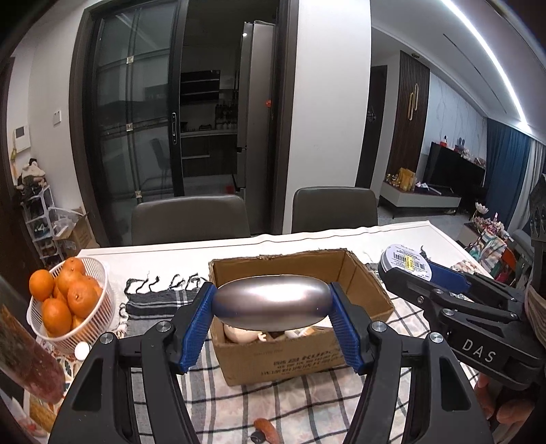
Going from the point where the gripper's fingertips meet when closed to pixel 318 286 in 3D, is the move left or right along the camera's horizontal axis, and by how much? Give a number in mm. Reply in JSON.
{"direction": "right", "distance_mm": 24}

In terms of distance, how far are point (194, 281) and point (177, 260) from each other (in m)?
0.100

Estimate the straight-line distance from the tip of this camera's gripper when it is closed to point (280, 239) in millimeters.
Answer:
492

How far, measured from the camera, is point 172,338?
0.219 ft

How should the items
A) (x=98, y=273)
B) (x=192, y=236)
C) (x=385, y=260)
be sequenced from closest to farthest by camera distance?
(x=385, y=260)
(x=98, y=273)
(x=192, y=236)

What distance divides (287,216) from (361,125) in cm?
91.3

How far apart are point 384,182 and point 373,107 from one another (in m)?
1.191

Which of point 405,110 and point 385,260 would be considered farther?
point 405,110

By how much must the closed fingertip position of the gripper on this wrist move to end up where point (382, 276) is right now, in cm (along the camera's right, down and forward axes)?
(8.5, -0.1, 1.1)

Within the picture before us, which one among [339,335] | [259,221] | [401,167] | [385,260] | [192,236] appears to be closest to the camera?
[339,335]

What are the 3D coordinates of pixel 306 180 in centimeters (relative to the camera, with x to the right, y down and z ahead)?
(26.1, -37.3, 146.7)

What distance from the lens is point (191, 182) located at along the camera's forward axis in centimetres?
296.8

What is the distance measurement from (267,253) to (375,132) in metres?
2.935

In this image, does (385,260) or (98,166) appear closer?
(385,260)

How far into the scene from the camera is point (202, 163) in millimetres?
3025

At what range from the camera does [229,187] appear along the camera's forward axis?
2834mm

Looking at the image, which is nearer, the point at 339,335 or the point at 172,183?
the point at 339,335

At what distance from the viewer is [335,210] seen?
72.8 centimetres

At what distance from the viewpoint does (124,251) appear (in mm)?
521

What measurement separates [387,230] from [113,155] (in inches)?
66.86

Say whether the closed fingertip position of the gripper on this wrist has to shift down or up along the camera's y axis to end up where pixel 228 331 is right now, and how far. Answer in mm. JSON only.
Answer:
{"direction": "down", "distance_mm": 127}

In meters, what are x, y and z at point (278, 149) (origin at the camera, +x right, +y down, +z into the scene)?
(0.051, -0.553, 1.327)

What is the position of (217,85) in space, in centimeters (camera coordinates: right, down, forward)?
(-82.0, -224.9, 257.3)

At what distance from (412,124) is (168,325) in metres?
3.195

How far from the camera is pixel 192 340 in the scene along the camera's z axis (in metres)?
0.072

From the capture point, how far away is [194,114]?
2874 millimetres

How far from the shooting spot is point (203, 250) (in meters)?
0.557
